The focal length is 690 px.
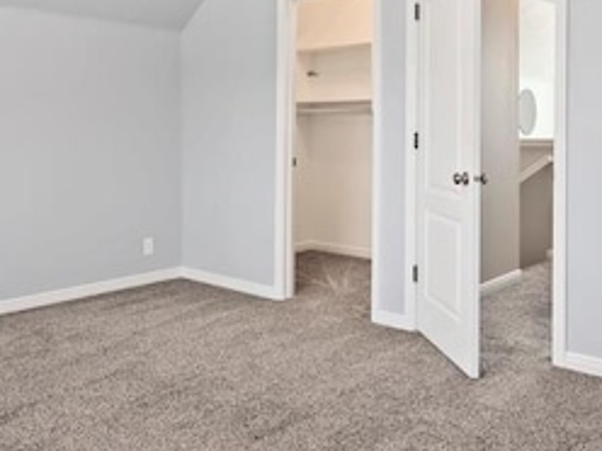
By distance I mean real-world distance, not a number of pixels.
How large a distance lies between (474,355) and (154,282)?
2612 millimetres

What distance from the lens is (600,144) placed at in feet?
10.8

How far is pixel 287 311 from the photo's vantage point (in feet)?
14.6

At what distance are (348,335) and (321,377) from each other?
650mm

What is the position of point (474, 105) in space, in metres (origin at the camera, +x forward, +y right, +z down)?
(3.31, 0.82, -0.59)

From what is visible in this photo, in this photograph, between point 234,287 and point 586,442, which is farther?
point 234,287

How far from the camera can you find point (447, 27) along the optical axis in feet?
11.5

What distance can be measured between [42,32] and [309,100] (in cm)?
254

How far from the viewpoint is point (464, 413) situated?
2984mm

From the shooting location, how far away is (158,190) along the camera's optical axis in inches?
203

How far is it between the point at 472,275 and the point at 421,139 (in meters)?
0.93

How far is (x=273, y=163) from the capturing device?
4.67 metres

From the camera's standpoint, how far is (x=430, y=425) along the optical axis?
9.41 feet

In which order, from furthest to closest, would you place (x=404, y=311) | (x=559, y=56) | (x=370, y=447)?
(x=404, y=311)
(x=559, y=56)
(x=370, y=447)

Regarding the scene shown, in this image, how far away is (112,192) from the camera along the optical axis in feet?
15.9

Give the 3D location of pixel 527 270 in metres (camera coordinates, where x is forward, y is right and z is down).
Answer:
(5.63, 1.74, 0.31)

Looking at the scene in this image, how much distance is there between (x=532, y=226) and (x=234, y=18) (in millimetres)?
3025

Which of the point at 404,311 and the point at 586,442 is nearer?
the point at 586,442

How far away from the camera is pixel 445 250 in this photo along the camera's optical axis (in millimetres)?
3689

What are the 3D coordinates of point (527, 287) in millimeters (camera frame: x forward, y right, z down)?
(5116, 1576, 394)

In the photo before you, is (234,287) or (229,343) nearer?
(229,343)

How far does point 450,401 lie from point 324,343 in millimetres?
913

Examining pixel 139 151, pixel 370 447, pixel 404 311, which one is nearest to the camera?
pixel 370 447
